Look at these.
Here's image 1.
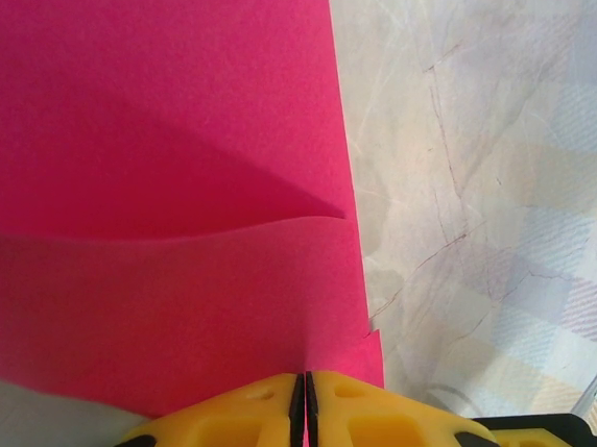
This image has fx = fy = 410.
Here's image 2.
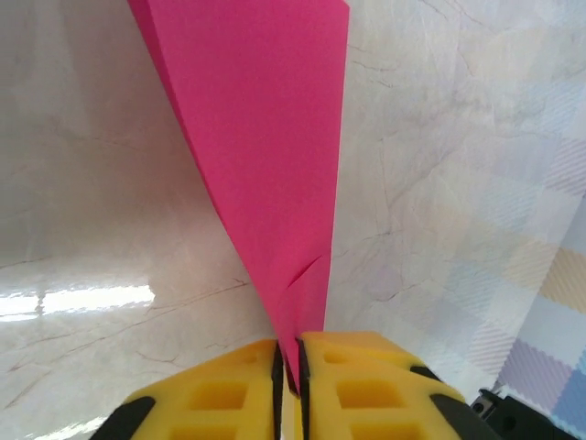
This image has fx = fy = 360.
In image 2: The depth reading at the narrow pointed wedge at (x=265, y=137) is 12.4 cm.
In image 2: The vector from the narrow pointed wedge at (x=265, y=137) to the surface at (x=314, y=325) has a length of 10.1 cm.
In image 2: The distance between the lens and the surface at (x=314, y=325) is 18.1 cm.
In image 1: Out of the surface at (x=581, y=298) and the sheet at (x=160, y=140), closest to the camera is the sheet at (x=160, y=140).
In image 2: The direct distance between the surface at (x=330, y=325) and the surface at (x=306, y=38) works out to 14.4 cm.
